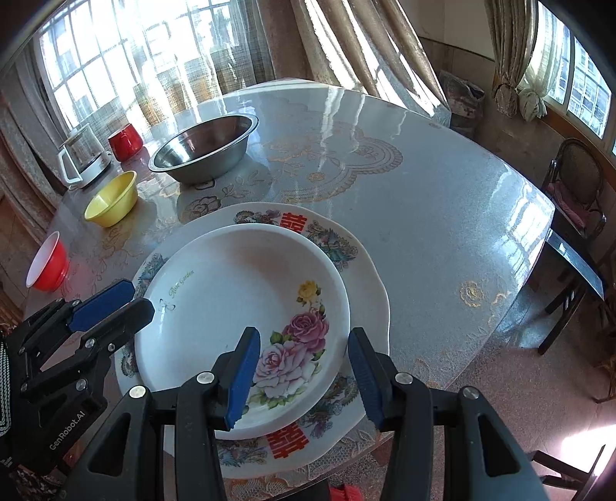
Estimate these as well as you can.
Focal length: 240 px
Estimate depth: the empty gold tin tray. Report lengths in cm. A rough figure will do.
There isn't an empty gold tin tray in this view.
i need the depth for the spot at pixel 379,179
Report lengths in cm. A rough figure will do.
26 cm from the camera.
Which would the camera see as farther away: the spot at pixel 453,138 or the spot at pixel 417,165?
The spot at pixel 453,138 sits farther back.
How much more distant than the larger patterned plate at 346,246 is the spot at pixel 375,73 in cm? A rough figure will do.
About 59 cm further away.
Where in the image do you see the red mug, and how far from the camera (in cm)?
125,140, 41 cm
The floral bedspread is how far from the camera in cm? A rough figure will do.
This image doesn't seem to have a floral bedspread in it.
